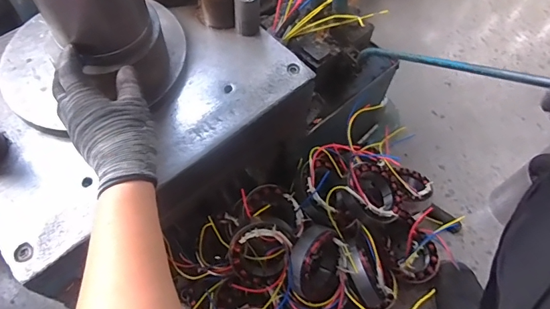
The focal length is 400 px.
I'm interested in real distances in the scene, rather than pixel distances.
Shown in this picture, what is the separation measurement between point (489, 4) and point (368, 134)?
0.702 m

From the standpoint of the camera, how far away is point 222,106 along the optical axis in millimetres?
555

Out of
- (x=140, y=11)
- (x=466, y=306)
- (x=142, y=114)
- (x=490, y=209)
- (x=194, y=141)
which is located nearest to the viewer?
(x=142, y=114)

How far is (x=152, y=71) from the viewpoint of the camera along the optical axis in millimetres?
530

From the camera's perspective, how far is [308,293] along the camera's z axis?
26.10 inches

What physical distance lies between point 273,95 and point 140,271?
31.3 centimetres

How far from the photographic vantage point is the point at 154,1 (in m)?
0.613

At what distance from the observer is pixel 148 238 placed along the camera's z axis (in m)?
0.370

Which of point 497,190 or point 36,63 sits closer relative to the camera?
point 36,63

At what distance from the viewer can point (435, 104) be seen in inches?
44.06

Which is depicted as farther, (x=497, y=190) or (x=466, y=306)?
(x=497, y=190)

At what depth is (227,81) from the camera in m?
0.572

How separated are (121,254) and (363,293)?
0.557 meters

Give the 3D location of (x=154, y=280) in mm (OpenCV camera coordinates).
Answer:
(-104, 107, 349)

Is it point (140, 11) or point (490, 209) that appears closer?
point (140, 11)

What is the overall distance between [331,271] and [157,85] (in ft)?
1.417

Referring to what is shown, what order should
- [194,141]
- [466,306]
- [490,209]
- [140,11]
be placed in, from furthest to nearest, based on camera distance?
[490,209] → [466,306] → [194,141] → [140,11]

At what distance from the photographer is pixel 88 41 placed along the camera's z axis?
0.442 metres

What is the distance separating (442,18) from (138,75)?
1126 millimetres

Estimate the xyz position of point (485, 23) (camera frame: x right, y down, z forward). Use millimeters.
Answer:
(663, -418, 1302)

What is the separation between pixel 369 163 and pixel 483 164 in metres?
0.409

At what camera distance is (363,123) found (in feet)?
3.491

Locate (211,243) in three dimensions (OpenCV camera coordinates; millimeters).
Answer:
(-125, 171, 794)
